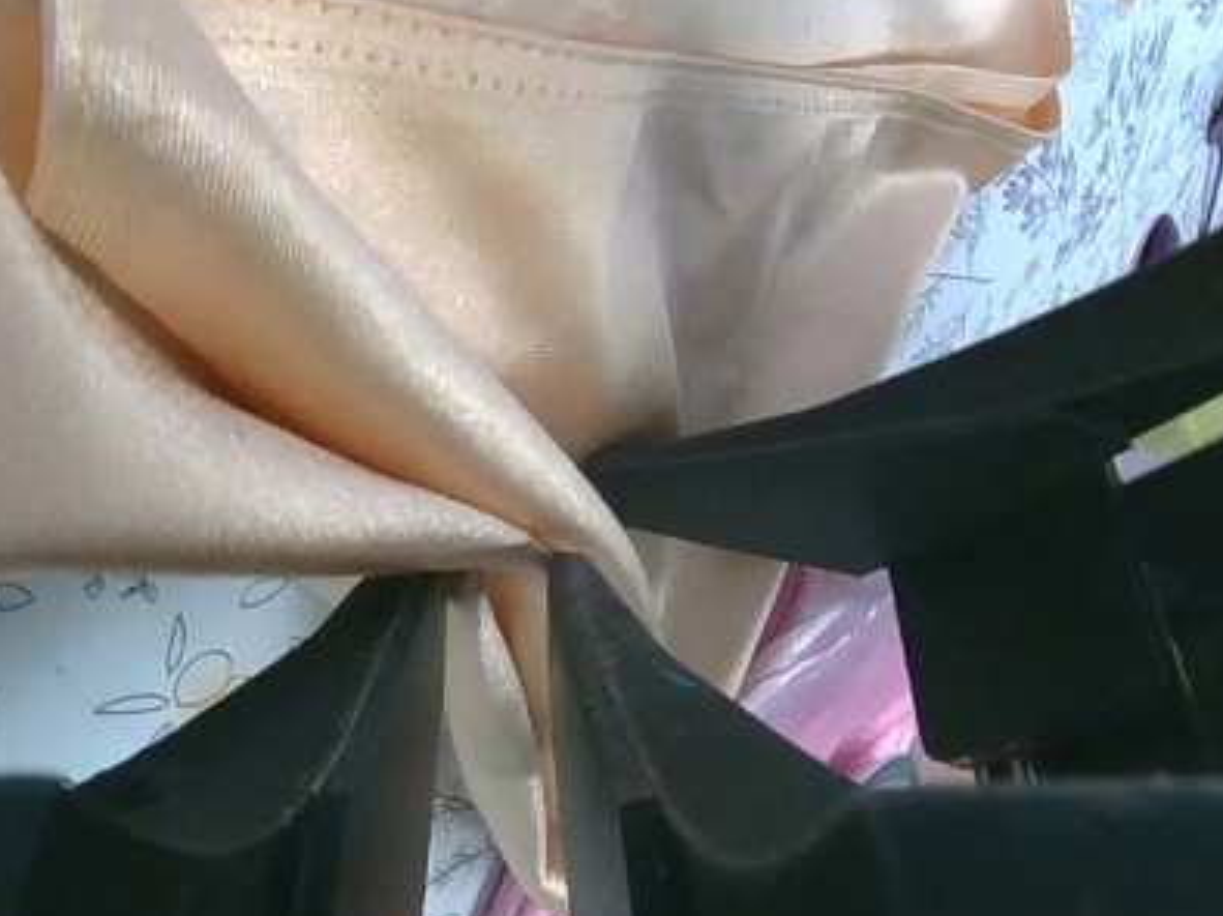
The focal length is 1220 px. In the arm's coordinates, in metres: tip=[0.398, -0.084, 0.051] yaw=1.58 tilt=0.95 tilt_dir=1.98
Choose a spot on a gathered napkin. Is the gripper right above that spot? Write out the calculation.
Gathered napkin: pixel (324, 100)
Spot straight below the gripper: (482, 566)
Error right in the picture: about 0.006 m (measured in the arm's xy plane; from this camera angle, the point appears left of the landing spot)
Error up in the picture: about 0.052 m
Picture right, in the arm's axes = (cos(yaw), sin(yaw)) = (cos(1.58), sin(1.58)) = (-0.009, 1.000)
Picture up, in the arm's axes = (-sin(yaw), cos(yaw)) = (-1.000, -0.009)
Move = error right * picture right + error up * picture up = 0.006 * (-0.009, 1.000) + 0.052 * (-1.000, -0.009) = (-0.052, 0.006) m
New position = tip + move = (0.398, -0.084) + (-0.052, 0.006) = (0.346, -0.078) m
Length of the move = sqrt((-0.052)^2 + 0.006^2) = 0.052 m
Lined up (within 0.02 m)? 0.052 >= 0.02, so no
